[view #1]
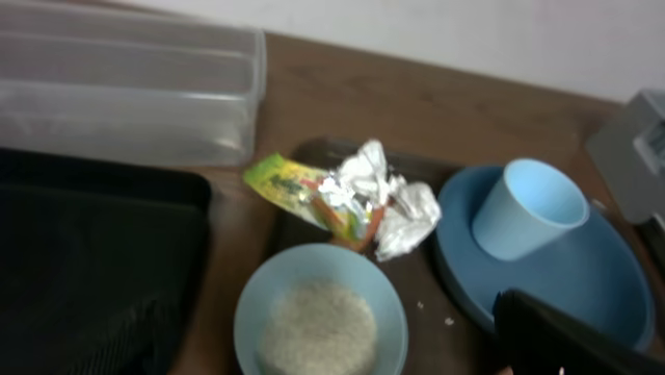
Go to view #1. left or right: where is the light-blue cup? Right
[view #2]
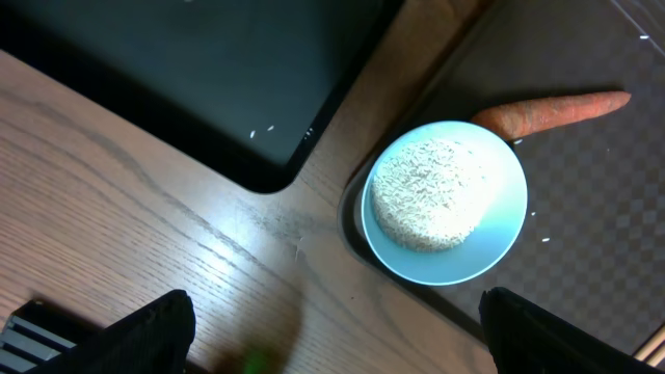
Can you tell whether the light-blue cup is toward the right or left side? Right
